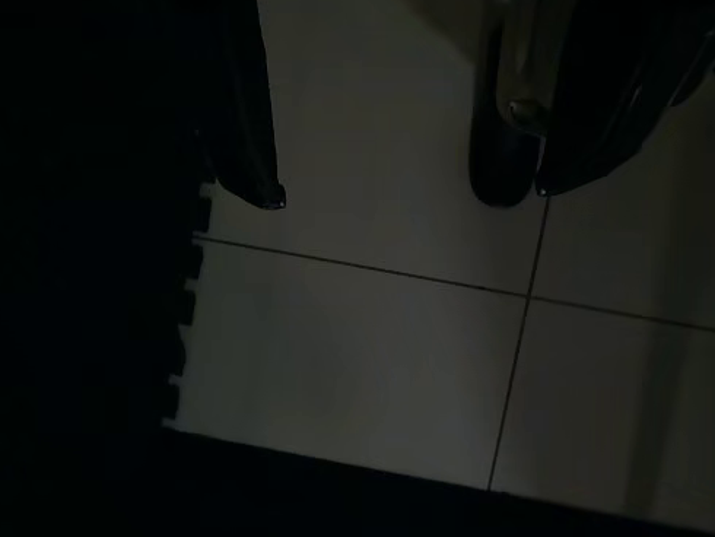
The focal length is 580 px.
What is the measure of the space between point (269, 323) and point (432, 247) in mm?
196

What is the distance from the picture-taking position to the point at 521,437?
24.93 inches

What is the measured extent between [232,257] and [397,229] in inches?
7.15

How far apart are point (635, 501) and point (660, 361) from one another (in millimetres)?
160

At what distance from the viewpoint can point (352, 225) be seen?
2.060 feet

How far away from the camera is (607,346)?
2.019 feet

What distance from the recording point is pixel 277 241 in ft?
2.077

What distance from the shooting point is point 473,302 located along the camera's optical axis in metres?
0.621

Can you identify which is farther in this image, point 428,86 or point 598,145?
point 428,86

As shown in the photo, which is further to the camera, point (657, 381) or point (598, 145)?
point (657, 381)

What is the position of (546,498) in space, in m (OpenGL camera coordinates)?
(0.210, -0.256, -0.639)

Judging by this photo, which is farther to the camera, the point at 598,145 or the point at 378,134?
the point at 378,134

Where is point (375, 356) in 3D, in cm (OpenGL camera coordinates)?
(2.0, -9.7, -63.3)

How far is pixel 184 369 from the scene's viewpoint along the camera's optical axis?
64.8 centimetres

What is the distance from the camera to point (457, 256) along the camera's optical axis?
2.042ft

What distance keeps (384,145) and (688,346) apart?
15.27 inches

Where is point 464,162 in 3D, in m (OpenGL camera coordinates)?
(0.113, 0.111, -0.611)

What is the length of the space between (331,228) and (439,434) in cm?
25.5

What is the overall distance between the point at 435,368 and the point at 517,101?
0.346 m

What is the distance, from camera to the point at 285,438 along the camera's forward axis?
0.648 metres

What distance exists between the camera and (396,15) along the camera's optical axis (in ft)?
1.964
